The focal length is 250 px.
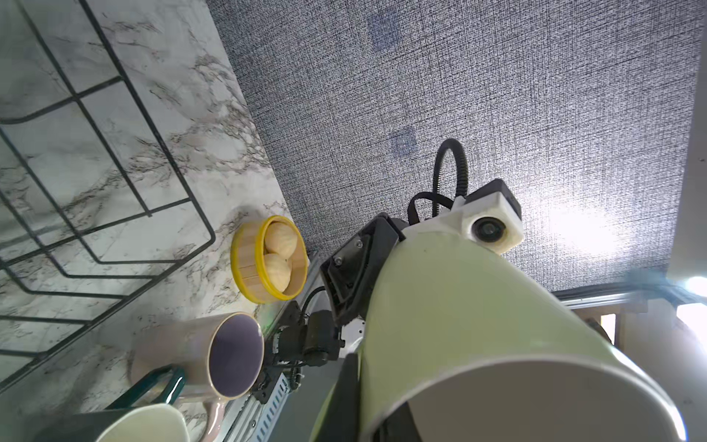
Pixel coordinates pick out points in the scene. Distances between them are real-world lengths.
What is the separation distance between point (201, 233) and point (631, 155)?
2.960ft

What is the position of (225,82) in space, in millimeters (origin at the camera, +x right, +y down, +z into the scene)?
(-289, -284, 524)

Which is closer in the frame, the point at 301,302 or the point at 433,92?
the point at 433,92

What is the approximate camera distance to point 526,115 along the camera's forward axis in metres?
0.566

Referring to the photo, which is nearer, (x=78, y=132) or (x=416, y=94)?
(x=78, y=132)

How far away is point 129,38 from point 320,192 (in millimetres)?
446

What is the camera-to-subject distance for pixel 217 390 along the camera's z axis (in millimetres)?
276

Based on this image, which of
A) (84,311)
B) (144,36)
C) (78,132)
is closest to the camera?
(84,311)

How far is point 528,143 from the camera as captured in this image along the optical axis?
1.917 ft

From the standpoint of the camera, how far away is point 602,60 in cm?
51.1

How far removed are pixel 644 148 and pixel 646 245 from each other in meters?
0.236

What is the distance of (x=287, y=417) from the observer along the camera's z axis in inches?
19.87

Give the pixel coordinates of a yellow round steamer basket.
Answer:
(245, 260)

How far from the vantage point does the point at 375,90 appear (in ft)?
1.951

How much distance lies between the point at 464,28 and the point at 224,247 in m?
0.641

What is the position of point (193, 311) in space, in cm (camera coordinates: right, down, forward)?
(-24.8, 11.9, 36.5)

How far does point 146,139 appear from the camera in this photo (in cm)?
34.4

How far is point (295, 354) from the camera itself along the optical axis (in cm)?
47.0
